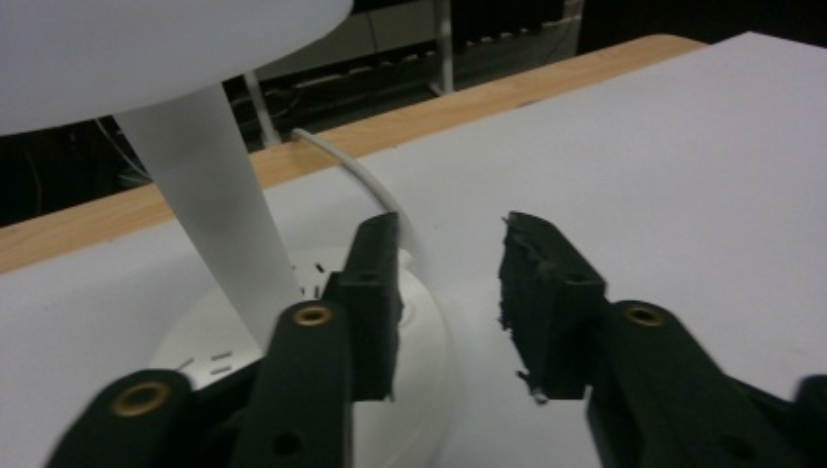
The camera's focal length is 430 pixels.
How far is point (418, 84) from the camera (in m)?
1.910
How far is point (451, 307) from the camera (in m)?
0.207
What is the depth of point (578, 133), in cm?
31.6
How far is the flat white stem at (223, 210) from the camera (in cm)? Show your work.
Actual span ≈ 2.2 cm
Edge pixels: (186, 233), (259, 189)
Span in pixels = √((259 - 186)² + (233 - 189)²) = 85 px
Depth = focal length × actual span / span in pixels = 430 × 2.2 / 85 = 11.1 cm
